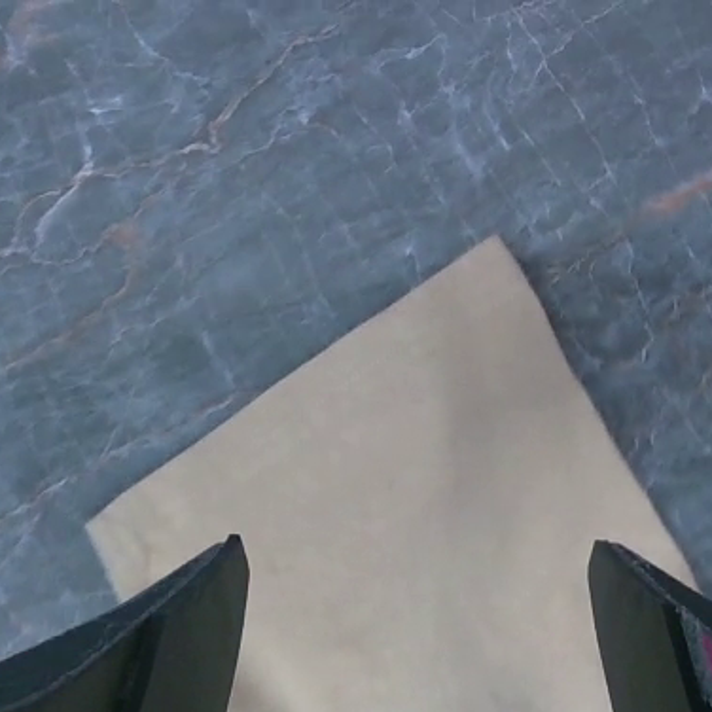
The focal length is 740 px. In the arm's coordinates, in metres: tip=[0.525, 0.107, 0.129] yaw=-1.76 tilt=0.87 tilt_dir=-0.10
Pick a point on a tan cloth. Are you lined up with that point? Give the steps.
Tan cloth: pixel (419, 491)
Going straight down, the gripper lands at: (455, 516)
Gap right in the picture ≈ -0.013 m
Gap up in the picture ≈ 0.008 m
Picture right, in the arm's axes = (cos(yaw), sin(yaw)) = (cos(-1.76), sin(-1.76)) = (-0.188, -0.982)
Picture up, in the arm's axes = (-sin(yaw), cos(yaw)) = (0.982, -0.188)
Move = gap right * picture right + gap up * picture up = -0.013 * (-0.188, -0.982) + 0.008 * (0.982, -0.188) = (0.010, 0.011) m
Goal = tip + move = (0.525, 0.107) + (0.010, 0.011) = (0.535, 0.118) m
Distance to move = sqrt(0.010^2 + 0.011^2) = 0.015 m
Lined up (within 0.02 m)? 0.015 < 0.02, so yes
